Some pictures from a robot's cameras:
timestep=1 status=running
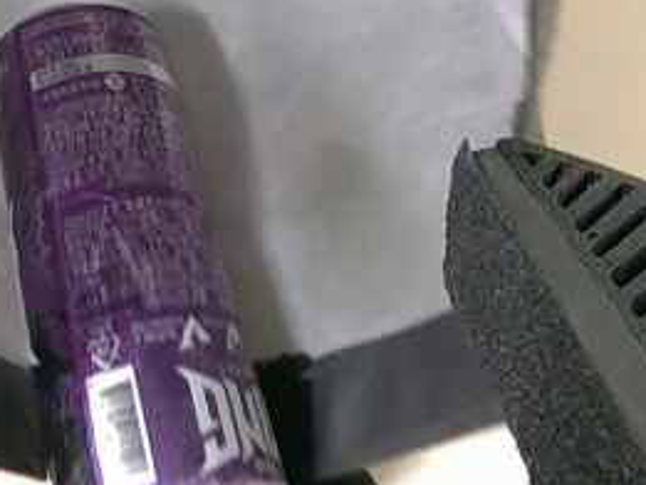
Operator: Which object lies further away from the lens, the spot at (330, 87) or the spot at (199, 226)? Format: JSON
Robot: {"result": "spot at (330, 87)"}
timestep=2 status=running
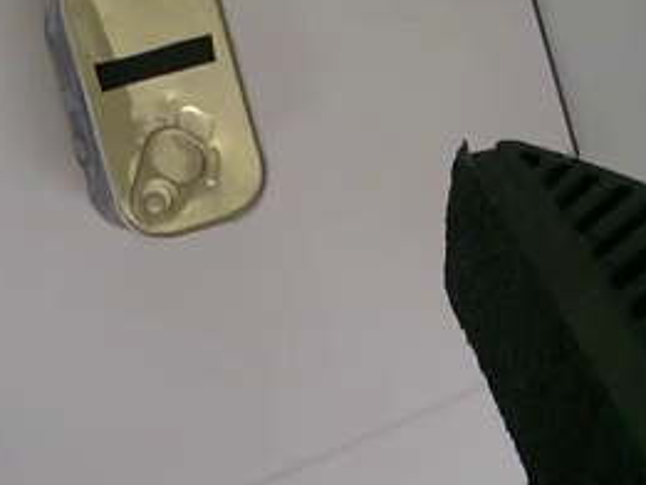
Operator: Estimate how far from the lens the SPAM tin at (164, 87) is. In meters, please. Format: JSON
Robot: {"result_m": 0.325}
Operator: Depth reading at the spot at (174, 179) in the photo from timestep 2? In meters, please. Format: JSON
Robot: {"result_m": 0.326}
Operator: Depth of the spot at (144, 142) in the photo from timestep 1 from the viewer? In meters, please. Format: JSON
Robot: {"result_m": 0.262}
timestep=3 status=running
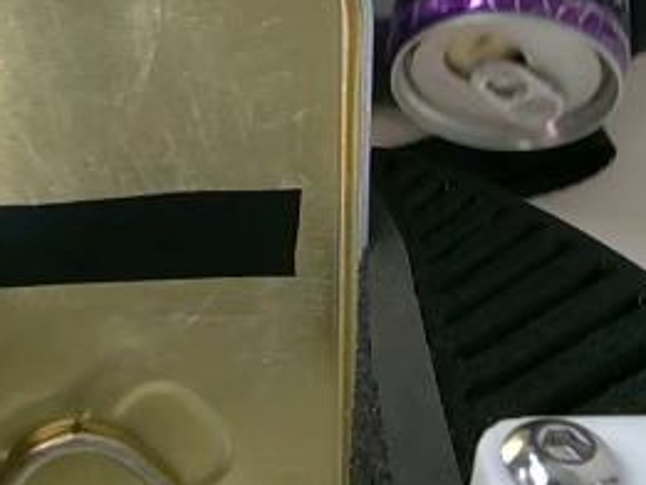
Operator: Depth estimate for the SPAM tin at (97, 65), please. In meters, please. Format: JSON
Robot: {"result_m": 0.093}
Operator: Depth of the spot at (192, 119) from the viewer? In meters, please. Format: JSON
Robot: {"result_m": 0.096}
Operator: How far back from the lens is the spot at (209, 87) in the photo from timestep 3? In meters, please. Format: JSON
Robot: {"result_m": 0.096}
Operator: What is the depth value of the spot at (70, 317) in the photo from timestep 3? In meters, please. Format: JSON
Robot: {"result_m": 0.099}
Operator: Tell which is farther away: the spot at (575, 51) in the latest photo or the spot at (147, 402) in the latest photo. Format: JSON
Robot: {"result": "spot at (575, 51) in the latest photo"}
